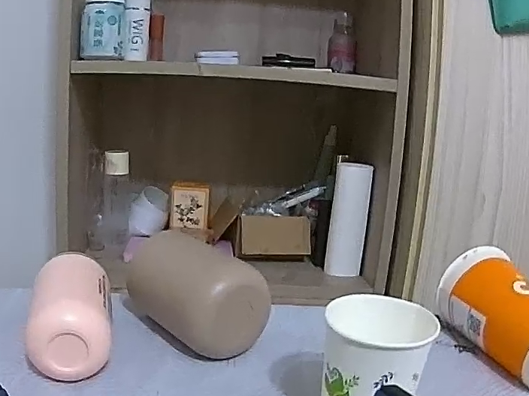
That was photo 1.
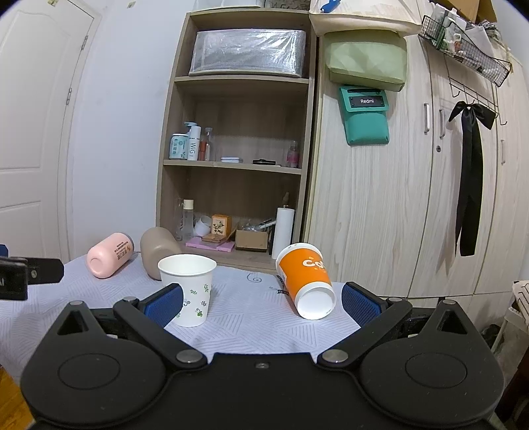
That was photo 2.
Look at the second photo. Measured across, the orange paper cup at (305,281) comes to 6.9 cm.
